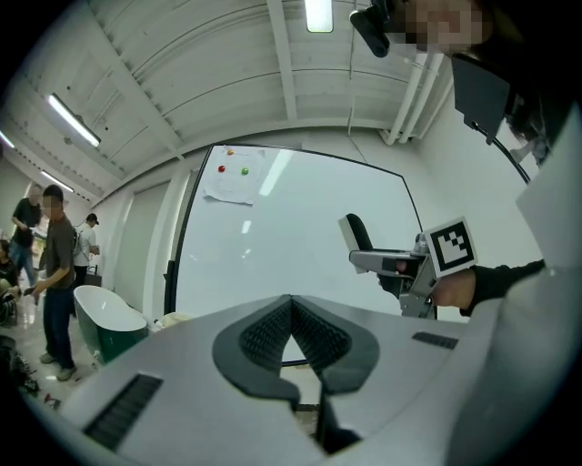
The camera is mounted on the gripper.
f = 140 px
What distance separates the paper sheet from the camera, in cm? Roughly is fine. Just the number. If something is missing from the image, reply "missing".
Answer: 52
